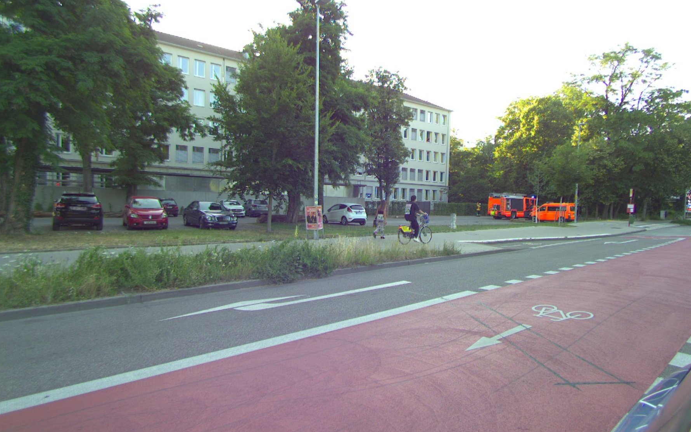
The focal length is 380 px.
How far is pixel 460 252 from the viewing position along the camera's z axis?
1251 centimetres

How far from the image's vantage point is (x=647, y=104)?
162 ft

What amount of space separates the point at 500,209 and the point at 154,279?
46363 millimetres

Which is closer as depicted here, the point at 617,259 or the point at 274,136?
the point at 617,259

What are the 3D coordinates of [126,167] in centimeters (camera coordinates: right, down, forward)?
(-1744, -367, 3041)

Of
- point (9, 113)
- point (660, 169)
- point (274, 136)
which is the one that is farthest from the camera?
point (660, 169)

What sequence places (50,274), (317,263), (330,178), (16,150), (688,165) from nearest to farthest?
(50,274), (317,263), (16,150), (330,178), (688,165)

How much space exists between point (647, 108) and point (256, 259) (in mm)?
62031

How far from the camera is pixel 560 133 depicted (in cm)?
5942

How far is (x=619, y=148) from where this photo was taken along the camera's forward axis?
155 feet

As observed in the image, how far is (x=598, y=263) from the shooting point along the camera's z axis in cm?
1084

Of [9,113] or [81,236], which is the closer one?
[9,113]

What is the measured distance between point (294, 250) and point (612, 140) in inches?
2142

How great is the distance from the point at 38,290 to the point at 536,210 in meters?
42.4

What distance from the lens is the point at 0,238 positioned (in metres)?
11.8

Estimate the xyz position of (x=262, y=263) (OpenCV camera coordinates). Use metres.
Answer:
(-1.77, 0.97, 8.20)

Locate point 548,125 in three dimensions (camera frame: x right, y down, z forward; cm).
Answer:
(2944, -1259, 5594)

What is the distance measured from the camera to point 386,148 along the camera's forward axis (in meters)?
41.2

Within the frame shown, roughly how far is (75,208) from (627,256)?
21076mm

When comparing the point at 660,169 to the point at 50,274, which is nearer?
the point at 50,274

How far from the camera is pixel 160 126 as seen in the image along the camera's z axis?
3001 cm

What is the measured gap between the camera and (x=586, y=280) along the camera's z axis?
26.9 ft

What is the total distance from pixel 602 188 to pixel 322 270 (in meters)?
52.0
